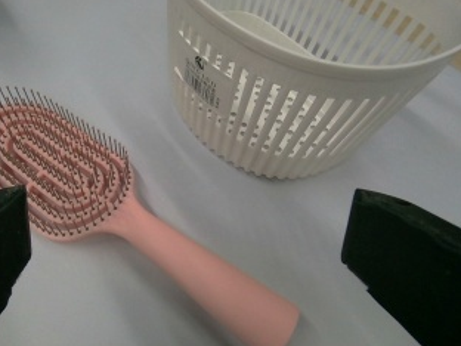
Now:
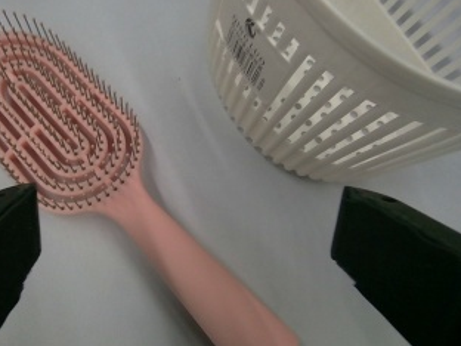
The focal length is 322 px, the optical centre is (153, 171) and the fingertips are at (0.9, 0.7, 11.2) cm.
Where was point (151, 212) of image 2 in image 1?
[149, 220]
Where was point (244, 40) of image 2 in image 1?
[197, 73]
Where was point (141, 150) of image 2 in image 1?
[132, 176]
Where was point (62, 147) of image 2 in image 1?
[65, 184]
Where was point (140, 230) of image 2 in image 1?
[141, 239]
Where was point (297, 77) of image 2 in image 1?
[240, 88]
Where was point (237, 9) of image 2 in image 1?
[187, 53]
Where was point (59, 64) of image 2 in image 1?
[55, 122]
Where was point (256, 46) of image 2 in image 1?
[206, 75]
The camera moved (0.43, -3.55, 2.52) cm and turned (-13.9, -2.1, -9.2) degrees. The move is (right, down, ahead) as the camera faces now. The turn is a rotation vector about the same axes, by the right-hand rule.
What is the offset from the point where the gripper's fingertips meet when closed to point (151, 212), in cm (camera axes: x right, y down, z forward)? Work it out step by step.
Same point in image 1: (149, 220)
Lens distortion: small
Without the rotation = (149, 220) rotated by (13.9, 2.1, 9.2) degrees = (159, 141)
Shift in y = 141 − 212 = -71 px
Pixels from centre = 141 − 171 = -30 px
Depth = (focal length × move down − pixels from centre × move ahead) ÷ shift = (322 × (-3.55) − (-30) × 2.52) ÷ (-71) = (-1143.1 − (-75.6)) ÷ (-71) = -1067.5 ÷ (-71) = 15.0 cm
Right of the camera = (x − centre x) × depth ÷ focal length = (151 − 153) × 15.0 ÷ 322 = -0.1 cm
Down from the camera = (y − centre y) × depth ÷ focal length = (212 − 171) × 15.0 ÷ 322 = 1.9 cm
From the fingertips = (right, down, depth) − fingertips = (-0.1, 1.9, 15.0) − (0.9, 0.7, 11.2) = (-1.0, 1.2, 3.8) cm
Would closing now pinch that exact spot? no
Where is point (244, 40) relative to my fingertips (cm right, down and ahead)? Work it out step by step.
Same point in image 1: (197, 73)
Lens distortion: small
Without the rotation = (197, 73) rotated by (13.9, 2.1, 9.2) degrees = (238, -11)
Shift in y = -11 − 40 = -51 px
Pixels from centre = -11 − 171 = -182 px
Depth = (focal length × move down − pixels from centre × move ahead) ÷ shift = (322 × (-3.55) − (-182) × 2.52) ÷ (-51) = (-1143.1 − (-458.64)) ÷ (-51) = -684.46 ÷ (-51) = 13.4 cm
Right of the camera = (x − centre x) × depth ÷ focal length = (244 − 153) × 13.4 ÷ 322 = 3.8 cm
Down from the camera = (y − centre y) × depth ÷ focal length = (40 − 171) × 13.4 ÷ 322 = -5.5 cm
From the fingertips = (right, down, depth) − fingertips = (3.8, -5.5, 13.4) − (0.9, 0.7, 11.2) = (2.9, -6.2, 2.2) cm
Would closing now pinch that exact spot? no
